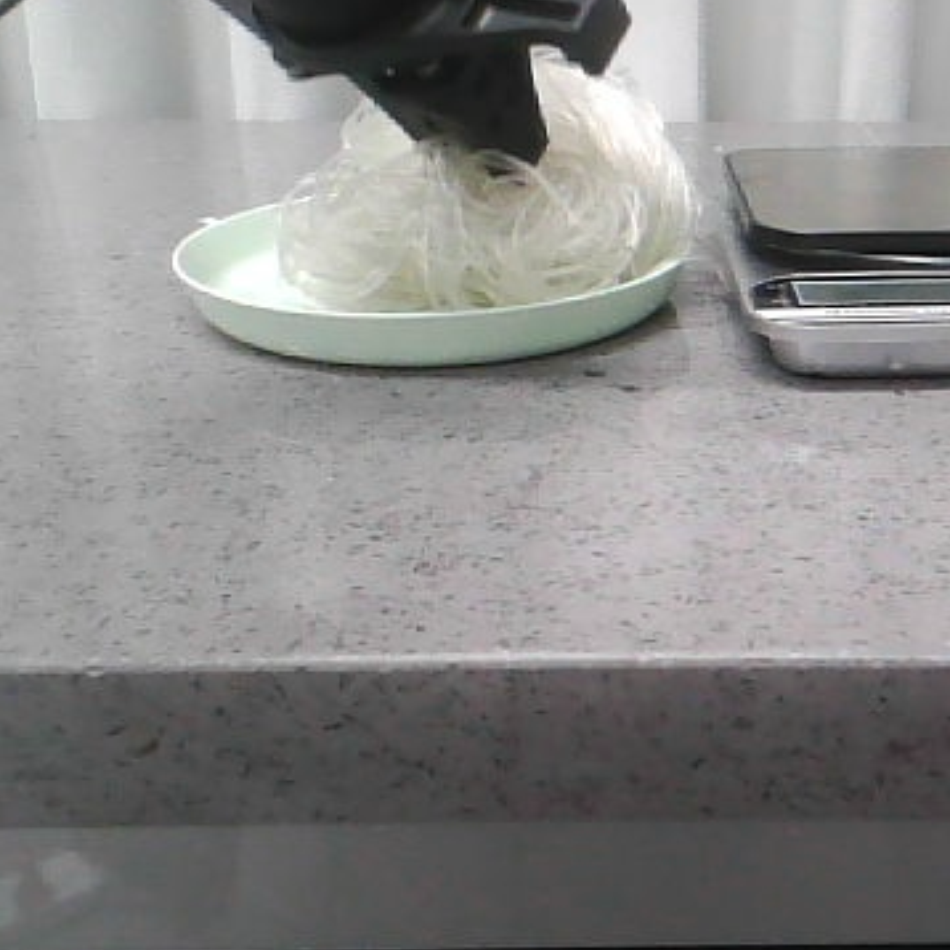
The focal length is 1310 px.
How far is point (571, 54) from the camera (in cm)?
33.0
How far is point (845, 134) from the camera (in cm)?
84.5
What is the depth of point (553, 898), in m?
0.304
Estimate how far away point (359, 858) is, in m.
0.298
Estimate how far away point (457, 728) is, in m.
0.264
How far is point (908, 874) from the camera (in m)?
0.303
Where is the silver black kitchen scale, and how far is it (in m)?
(943, 261), 0.433 m
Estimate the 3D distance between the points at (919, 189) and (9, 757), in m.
0.749
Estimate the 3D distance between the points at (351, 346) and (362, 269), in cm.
4.8
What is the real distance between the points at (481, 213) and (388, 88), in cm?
5.9
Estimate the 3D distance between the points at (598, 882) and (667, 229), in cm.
23.9
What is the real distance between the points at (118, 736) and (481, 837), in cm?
8.2
